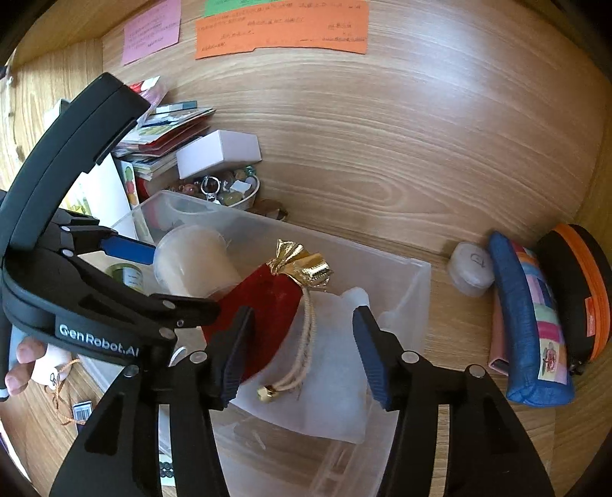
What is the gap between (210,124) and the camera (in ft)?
0.860

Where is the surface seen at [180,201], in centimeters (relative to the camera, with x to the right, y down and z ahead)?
(-12.1, -5.3, 20.8)

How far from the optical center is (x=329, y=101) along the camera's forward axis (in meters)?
0.207

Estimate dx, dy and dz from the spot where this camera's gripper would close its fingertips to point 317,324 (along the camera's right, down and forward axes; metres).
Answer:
(0.007, 0.004, 0.005)

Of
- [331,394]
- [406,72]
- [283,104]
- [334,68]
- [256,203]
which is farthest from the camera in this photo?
[256,203]

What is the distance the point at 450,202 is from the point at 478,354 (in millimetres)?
168

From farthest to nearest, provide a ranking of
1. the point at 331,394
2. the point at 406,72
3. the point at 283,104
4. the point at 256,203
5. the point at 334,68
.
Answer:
1. the point at 256,203
2. the point at 283,104
3. the point at 334,68
4. the point at 406,72
5. the point at 331,394

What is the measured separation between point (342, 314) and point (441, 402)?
0.089 meters

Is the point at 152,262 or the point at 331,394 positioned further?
the point at 152,262

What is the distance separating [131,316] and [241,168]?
8.80 inches

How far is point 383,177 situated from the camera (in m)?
0.243

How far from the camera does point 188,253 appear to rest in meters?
0.160

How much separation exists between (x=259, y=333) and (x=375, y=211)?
0.216m

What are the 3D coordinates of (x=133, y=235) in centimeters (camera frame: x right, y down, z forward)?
(-17.0, -1.9, 19.3)

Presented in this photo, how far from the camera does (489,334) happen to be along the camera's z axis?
0.184m

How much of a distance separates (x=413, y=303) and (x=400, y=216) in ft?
0.507

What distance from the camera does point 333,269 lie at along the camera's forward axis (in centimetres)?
17.8

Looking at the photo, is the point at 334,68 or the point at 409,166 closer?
the point at 334,68

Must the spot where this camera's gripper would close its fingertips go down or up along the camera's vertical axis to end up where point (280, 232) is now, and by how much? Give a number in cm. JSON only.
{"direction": "up", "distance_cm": 5.3}

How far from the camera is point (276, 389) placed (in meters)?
0.112

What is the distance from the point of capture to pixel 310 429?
9.9 cm

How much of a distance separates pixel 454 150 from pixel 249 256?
235 millimetres

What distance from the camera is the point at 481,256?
225 millimetres

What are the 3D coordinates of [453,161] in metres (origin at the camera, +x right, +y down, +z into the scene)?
(0.160, -0.098, 0.200)

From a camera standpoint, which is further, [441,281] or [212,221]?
[441,281]

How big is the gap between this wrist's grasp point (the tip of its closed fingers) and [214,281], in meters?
0.069

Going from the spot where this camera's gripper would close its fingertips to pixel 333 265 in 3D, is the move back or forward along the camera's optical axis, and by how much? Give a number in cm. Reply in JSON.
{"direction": "forward", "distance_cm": 4.6}
